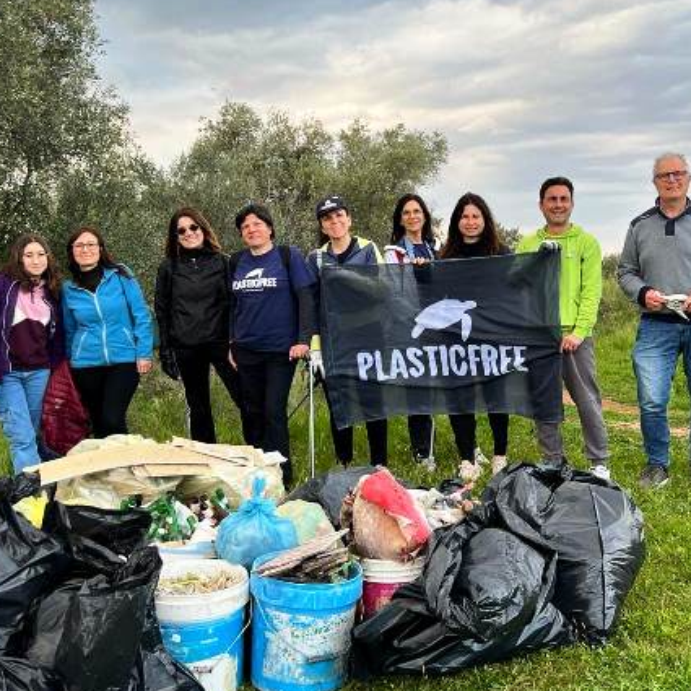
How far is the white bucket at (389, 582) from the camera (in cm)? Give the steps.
Opposite edges: (361, 566), (422, 566)
Real size ~ 23.5 cm
Size in pixels = 422 - 361 = 61 px
Focal length ~ 830 px
Distance from the camera = focal length * real size / size in pixels = 830 * 23.5 / 61 = 319.8 cm
